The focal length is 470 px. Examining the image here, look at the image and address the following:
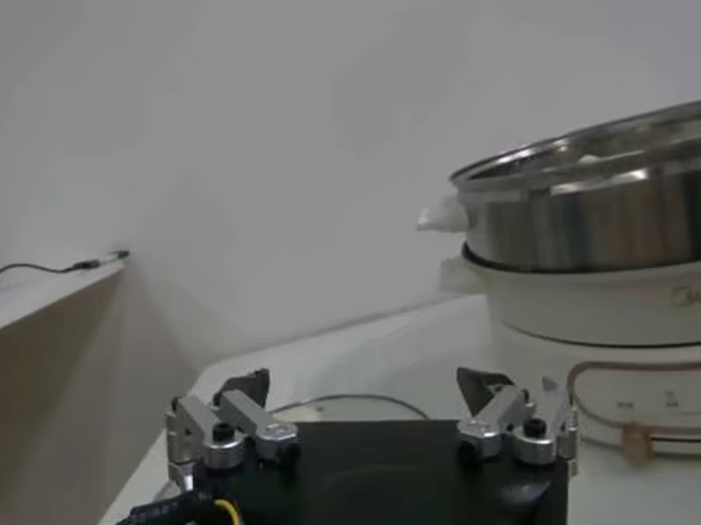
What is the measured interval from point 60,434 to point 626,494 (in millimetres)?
910

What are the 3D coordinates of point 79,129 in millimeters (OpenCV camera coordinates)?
(-428, -210, 725)

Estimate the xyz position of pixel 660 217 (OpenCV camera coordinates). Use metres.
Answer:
(0.184, -0.027, 0.281)

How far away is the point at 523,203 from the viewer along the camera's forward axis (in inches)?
13.07

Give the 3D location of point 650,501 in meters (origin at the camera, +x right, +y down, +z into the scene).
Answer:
(0.195, 0.156, 0.306)

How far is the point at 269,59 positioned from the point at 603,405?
2.026 ft

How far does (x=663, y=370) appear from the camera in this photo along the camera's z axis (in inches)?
12.07

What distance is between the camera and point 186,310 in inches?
30.89

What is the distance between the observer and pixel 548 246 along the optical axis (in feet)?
1.07

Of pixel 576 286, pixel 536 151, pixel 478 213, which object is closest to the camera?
pixel 576 286

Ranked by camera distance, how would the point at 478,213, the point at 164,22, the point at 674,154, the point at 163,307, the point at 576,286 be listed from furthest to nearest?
the point at 163,307
the point at 164,22
the point at 478,213
the point at 576,286
the point at 674,154

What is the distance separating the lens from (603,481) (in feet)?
1.08

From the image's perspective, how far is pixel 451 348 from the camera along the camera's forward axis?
593mm

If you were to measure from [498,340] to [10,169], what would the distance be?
0.79m

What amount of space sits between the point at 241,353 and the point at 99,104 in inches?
17.96

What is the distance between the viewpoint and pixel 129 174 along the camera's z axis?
738 millimetres

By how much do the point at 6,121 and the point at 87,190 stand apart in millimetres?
163

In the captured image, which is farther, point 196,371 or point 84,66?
point 196,371

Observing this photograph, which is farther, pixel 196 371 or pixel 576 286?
pixel 196 371

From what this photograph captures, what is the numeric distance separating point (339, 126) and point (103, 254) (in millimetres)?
443

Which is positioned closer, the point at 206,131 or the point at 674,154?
the point at 674,154

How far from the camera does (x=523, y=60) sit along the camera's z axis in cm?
68.3

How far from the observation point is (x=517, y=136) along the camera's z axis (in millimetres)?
708
